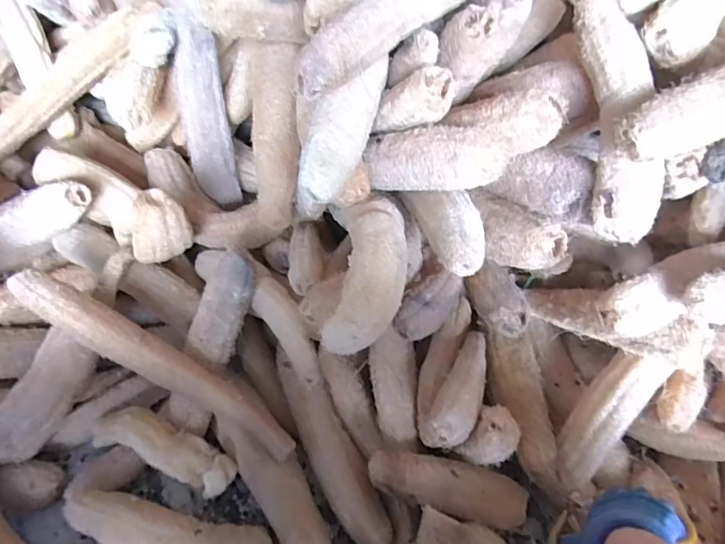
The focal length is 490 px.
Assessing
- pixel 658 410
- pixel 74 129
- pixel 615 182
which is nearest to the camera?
pixel 615 182

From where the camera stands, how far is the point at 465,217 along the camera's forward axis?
1.929ft

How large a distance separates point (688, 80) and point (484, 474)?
52.3 centimetres

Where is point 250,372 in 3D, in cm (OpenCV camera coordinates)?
(-20.0, 18.1, 87.5)

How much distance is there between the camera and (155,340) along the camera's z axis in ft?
2.258

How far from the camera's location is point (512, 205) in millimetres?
695

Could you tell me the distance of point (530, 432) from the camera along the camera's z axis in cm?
67.2

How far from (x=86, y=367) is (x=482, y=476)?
1.922ft

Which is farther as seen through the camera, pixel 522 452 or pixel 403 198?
pixel 403 198

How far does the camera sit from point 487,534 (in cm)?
63.4

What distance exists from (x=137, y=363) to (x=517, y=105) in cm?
60.5

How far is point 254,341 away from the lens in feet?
2.950

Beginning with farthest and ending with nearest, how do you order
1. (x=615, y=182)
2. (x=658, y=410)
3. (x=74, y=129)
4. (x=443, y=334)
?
(x=74, y=129), (x=443, y=334), (x=658, y=410), (x=615, y=182)

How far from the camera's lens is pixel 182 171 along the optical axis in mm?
905

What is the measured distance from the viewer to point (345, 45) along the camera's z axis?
52.2cm

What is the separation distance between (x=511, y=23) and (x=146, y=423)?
29.59 inches

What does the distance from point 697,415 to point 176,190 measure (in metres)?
0.871

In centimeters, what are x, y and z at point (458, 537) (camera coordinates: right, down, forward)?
(12.1, 33.2, 60.7)

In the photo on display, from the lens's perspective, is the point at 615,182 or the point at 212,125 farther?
the point at 212,125

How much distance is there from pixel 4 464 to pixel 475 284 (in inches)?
29.21

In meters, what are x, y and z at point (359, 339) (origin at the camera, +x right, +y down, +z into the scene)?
(-0.003, 0.080, 0.581)

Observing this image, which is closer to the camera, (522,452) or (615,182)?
(615,182)

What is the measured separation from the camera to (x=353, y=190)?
0.675m
